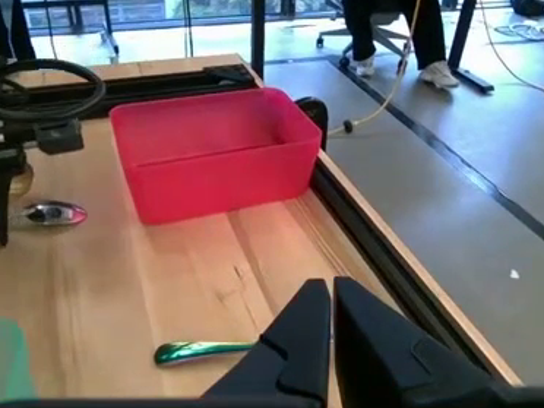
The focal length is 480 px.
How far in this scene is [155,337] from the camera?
338 mm

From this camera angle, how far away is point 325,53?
3273mm

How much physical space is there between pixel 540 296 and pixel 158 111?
1507mm

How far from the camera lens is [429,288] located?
1.182 ft

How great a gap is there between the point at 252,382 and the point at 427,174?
218.0 centimetres

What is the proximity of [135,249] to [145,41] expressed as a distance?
3102mm

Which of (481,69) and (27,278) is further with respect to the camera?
(481,69)

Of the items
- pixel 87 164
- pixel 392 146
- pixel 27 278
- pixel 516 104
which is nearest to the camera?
pixel 27 278

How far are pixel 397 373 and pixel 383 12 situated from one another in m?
3.111

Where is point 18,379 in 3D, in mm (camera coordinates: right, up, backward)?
(-150, -104, -279)

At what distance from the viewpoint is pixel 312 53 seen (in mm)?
3284

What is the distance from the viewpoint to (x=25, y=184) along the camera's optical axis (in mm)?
462

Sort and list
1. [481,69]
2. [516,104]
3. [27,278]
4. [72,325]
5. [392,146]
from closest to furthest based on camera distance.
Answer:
[72,325]
[27,278]
[392,146]
[516,104]
[481,69]

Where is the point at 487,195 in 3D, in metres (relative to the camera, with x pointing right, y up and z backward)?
(0.925, 0.037, -2.002)

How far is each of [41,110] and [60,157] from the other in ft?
0.320

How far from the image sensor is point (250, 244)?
1.375 feet

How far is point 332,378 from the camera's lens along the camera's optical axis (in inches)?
11.71

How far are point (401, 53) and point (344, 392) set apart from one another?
3351mm

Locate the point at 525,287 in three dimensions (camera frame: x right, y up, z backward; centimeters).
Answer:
(85.9, -28.2, -156.6)

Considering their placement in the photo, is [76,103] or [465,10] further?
[465,10]

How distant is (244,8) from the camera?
3.429 meters

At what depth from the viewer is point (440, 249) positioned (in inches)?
67.45

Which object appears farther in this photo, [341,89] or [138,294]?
[341,89]
